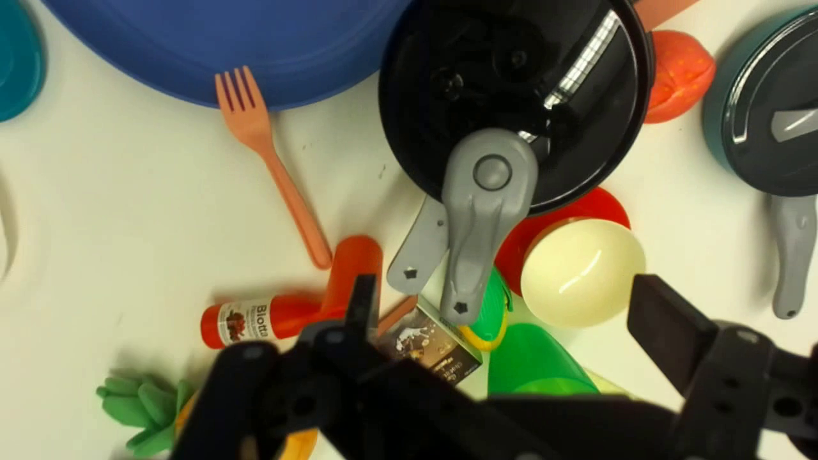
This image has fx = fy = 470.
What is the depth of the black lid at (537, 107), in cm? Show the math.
Real size: about 12.3 cm
Endpoints: (381, 107), (646, 107)
Size in the image = 646 - 381 = 265 px
Depth = focal length * real size / size in the image = 470 * 12.3 / 265 = 21.8 cm
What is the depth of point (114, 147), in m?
0.31
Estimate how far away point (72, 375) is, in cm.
38.2
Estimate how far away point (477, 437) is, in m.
0.08
